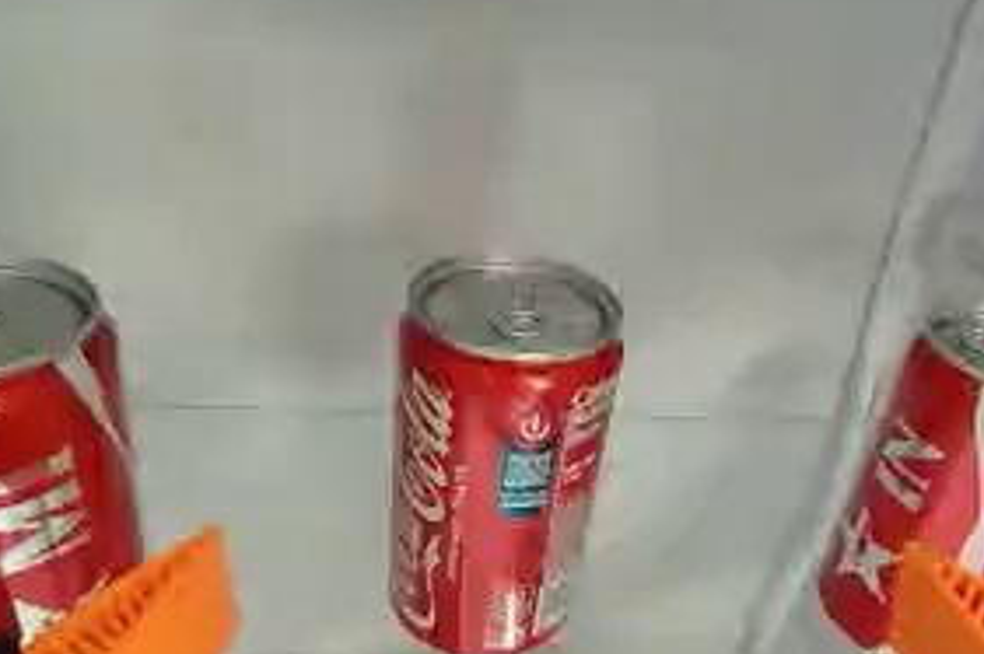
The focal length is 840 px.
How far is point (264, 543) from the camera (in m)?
0.377
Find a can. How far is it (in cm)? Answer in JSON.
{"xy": [513, 347], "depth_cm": 19.1}
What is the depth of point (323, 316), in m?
0.331
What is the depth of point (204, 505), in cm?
36.1
